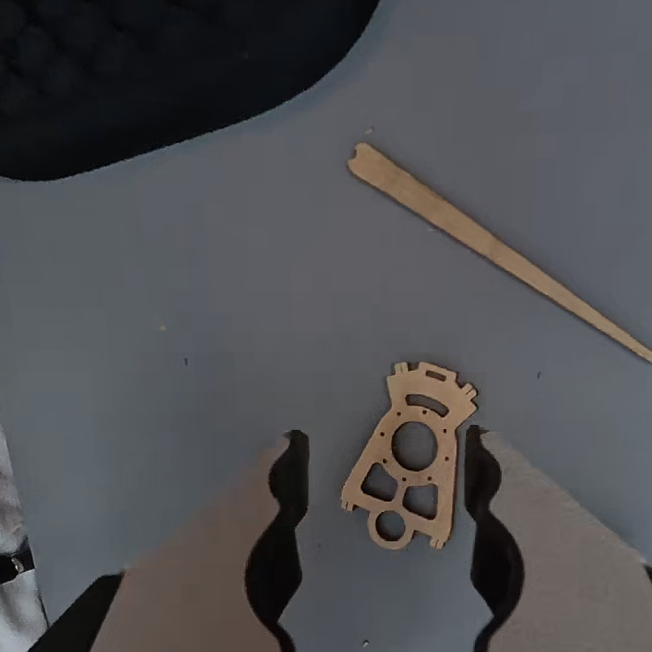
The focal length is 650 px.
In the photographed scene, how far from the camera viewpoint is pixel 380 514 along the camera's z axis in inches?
7.98

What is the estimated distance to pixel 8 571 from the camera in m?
0.266

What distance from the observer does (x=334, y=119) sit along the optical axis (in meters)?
0.215

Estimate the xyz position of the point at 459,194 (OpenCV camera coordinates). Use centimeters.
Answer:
(3.8, -3.5, 19.6)

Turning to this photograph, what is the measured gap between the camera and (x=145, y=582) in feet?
0.293

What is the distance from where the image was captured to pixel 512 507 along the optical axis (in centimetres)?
10.1

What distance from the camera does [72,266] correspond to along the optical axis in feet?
0.869

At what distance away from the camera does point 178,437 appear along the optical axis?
0.242 meters

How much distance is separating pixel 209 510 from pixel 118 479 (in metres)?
0.163

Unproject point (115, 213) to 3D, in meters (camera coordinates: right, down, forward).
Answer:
(-0.072, -0.035, 0.255)

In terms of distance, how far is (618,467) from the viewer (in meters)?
0.170
